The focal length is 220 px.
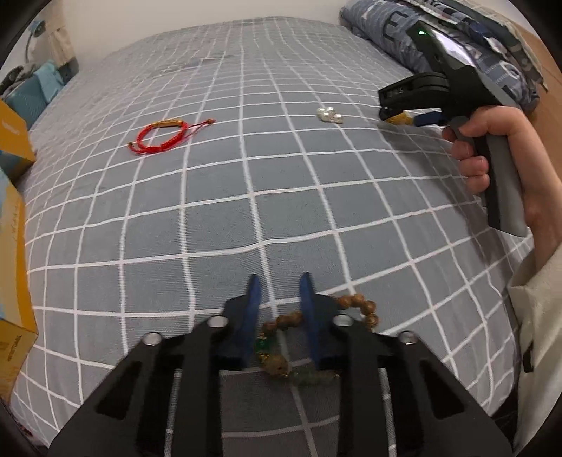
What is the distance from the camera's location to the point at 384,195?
15.6 centimetres

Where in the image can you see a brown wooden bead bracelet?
(359,303)

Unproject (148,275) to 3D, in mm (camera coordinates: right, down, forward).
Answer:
(-82, 28, 115)

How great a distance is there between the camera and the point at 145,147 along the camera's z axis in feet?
0.572

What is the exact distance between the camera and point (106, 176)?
0.157m

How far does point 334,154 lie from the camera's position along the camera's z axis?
0.175 m

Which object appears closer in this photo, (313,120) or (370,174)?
(370,174)

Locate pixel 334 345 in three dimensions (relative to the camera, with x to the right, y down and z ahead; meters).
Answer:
(0.020, 0.042, 0.069)

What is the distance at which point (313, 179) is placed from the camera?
0.158 metres

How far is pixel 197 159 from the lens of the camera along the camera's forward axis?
6.50 inches

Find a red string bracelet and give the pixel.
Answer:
(164, 139)

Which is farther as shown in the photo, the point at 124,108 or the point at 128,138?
the point at 124,108

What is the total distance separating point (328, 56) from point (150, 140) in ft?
1.747

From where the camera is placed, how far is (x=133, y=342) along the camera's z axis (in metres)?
0.094

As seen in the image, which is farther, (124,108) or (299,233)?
(124,108)

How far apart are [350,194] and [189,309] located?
0.133 m

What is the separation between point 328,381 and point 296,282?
58 mm

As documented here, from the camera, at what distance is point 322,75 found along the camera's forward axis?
32.4 cm

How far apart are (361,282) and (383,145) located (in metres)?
0.152
